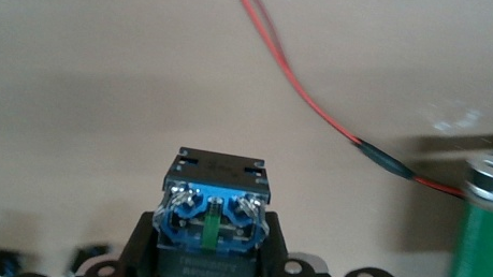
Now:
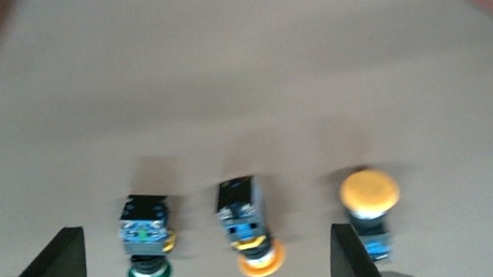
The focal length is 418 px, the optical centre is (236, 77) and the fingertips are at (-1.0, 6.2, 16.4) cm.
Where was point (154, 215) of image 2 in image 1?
[1, 270]
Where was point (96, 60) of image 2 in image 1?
out of view
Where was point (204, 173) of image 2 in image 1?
[64, 235]
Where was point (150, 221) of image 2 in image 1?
out of view
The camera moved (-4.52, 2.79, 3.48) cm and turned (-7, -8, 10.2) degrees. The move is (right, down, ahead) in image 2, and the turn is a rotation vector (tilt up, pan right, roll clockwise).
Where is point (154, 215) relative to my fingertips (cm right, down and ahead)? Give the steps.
Same point in image 1: (1, 270)
Lens distortion: small
With the camera's turn undone = (1, 270) rotated by (7, 8, -10.2) degrees = (110, 231)
Disparity in x = 110 - 154 = -44 px
Pixels from centre = 110 - 236 = -126 px
Depth = (focal length * move right - pixels from centre * move ahead) / disparity = (418 * (-4.52) - (-126) * 3.48) / (-44) = (-1889.36 - (-438.48)) / (-44) = -1450.88 / (-44) = 33.0 cm
Right of the camera = (x - centre x) * depth / focal length = (154 - 236) * 33.0 / 418 = -6.5 cm
Down from the camera = (y - centre y) * depth / focal length = (215 - 77) * 33.0 / 418 = 10.9 cm
From the fingertips = (right, down, depth) - fingertips = (-6.5, 10.9, 33.0) - (-1.0, 6.2, 16.4) = (-5.5, 4.7, 16.6) cm
Between the fingers? no
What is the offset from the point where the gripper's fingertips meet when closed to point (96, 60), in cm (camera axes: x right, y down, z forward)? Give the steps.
Same point in image 1: out of view, so can't triangulate
Estimated depth ~ 29.1 cm
Right of the camera = (x - centre x) * depth / focal length = (96 - 236) * 29.1 / 418 = -9.7 cm
Down from the camera = (y - centre y) * depth / focal length = (60 - 77) * 29.1 / 418 = -1.2 cm
From the fingertips = (right, down, depth) - fingertips = (-9.7, -1.2, 29.1) - (-1.0, 6.2, 16.4) = (-8.7, -7.4, 12.7) cm
Between the fingers? no
